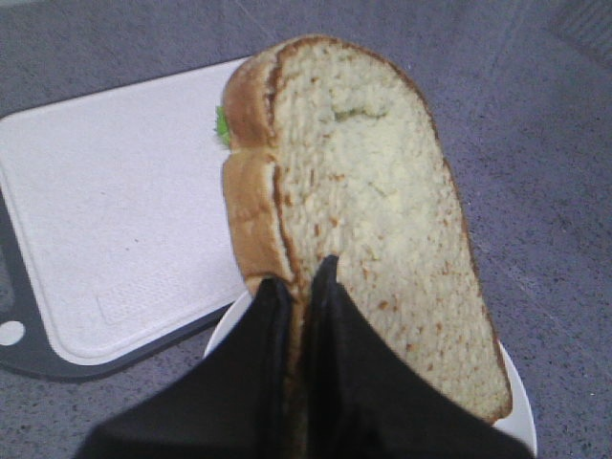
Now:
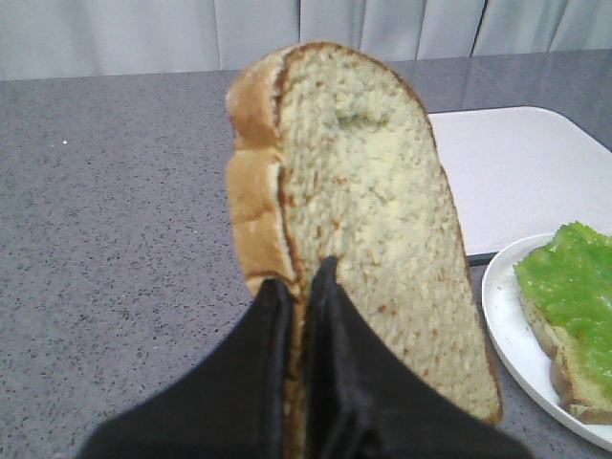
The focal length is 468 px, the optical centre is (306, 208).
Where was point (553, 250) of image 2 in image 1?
hidden
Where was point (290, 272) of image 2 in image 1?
moved
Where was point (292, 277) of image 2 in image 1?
moved
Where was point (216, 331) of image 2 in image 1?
out of view
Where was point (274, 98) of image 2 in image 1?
moved
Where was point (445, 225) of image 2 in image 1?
moved
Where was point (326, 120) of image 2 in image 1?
moved
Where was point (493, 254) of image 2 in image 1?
[224, 311]
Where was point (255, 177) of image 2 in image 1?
moved
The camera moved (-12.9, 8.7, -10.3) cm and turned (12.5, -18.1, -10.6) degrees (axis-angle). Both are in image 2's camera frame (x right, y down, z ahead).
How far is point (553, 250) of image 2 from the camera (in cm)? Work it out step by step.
Same point in image 1: hidden, so can't triangulate
Estimated depth ~ 34.7 cm
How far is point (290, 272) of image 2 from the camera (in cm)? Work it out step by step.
Same point in image 1: it moved, so can't triangulate
Estimated depth ~ 11.9 cm
